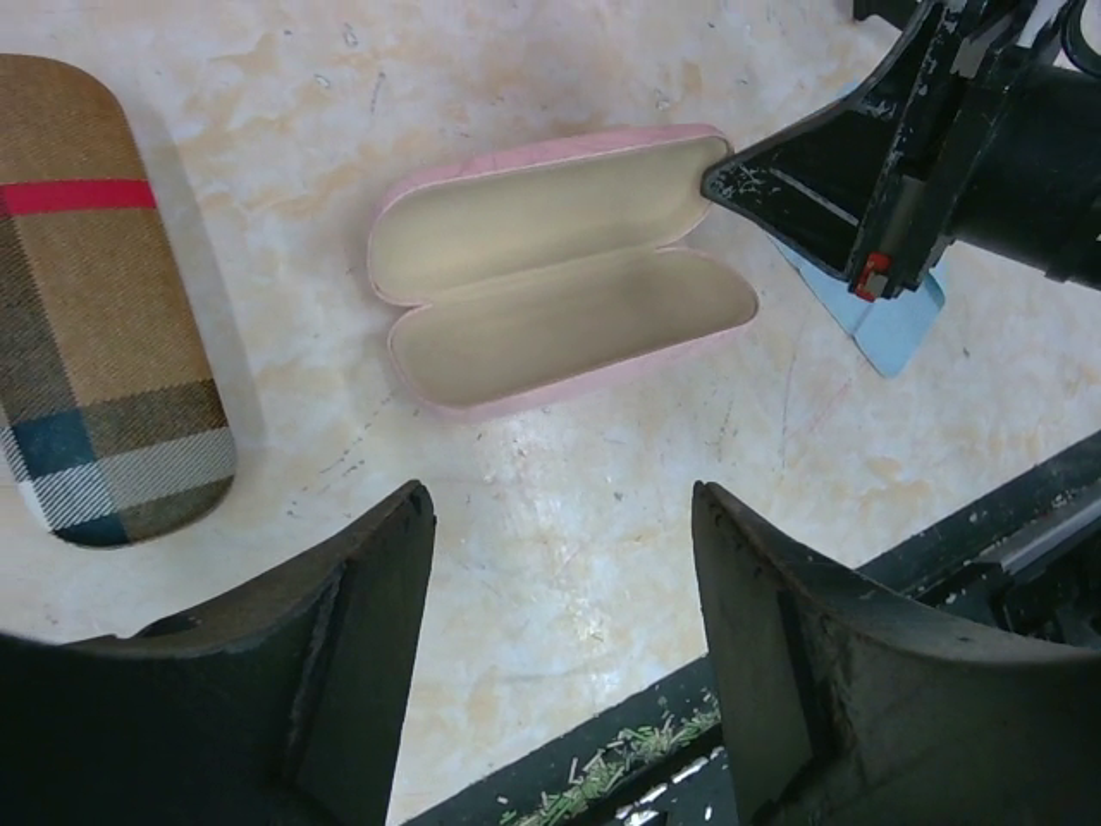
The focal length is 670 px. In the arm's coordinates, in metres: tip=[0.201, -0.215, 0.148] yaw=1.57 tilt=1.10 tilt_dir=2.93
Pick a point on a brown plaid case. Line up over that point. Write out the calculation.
Brown plaid case: at (95, 293)
Spot straight below the gripper: (436, 519)
Gap right in the picture ≈ -0.117 m
Gap up in the picture ≈ 0.065 m
Picture right, in the arm's axes = (cos(yaw), sin(yaw)) = (cos(1.57), sin(1.57)) = (0.001, 1.000)
Picture up, in the arm's axes = (-sin(yaw), cos(yaw)) = (-1.000, 0.001)
Move = gap right × picture right + gap up × picture up = -0.117 × (0.001, 1.000) + 0.065 × (-1.000, 0.001) = (-0.065, -0.117) m
New position = tip + move = (0.201, -0.215) + (-0.065, -0.117) = (0.136, -0.332) m
Distance to move = √((-0.065)² + (-0.117)²) = 0.134 m
Lined up to begin with (within 0.02 m)? 0.134 ≥ 0.02, so no
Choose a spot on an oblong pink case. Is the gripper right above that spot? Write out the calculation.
Oblong pink case: at (559, 267)
Spot straight below the gripper: (436, 519)
Gap right in the picture ≈ 0.048 m
Gap up in the picture ≈ 0.111 m
Picture right, in the arm's axes = (cos(yaw), sin(yaw)) = (cos(1.57), sin(1.57)) = (0.001, 1.000)
Picture up, in the arm's axes = (-sin(yaw), cos(yaw)) = (-1.000, 0.001)
Move = gap right × picture right + gap up × picture up = 0.048 × (0.001, 1.000) + 0.111 × (-1.000, 0.001) = (-0.111, 0.048) m
New position = tip + move = (0.201, -0.215) + (-0.111, 0.048) = (0.090, -0.167) m
Distance to move = √((-0.111)² + 0.048²) = 0.121 m
Lined up (within 0.02 m)? 0.121 ≥ 0.02, so no
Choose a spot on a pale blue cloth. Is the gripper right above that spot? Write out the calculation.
Pale blue cloth: at (886, 319)
Spot straight below the gripper: (436, 519)
Gap right in the picture ≈ 0.259 m
Gap up in the picture ≈ 0.119 m
Picture right, in the arm's axes = (cos(yaw), sin(yaw)) = (cos(1.57), sin(1.57)) = (0.001, 1.000)
Picture up, in the arm's axes = (-sin(yaw), cos(yaw)) = (-1.000, 0.001)
Move = gap right × picture right + gap up × picture up = 0.259 × (0.001, 1.000) + 0.119 × (-1.000, 0.001) = (-0.119, 0.259) m
New position = tip + move = (0.201, -0.215) + (-0.119, 0.259) = (0.082, 0.044) m
Distance to move = √((-0.119)² + 0.259²) = 0.285 m
Lined up (within 0.02 m)? 0.285 ≥ 0.02, so no
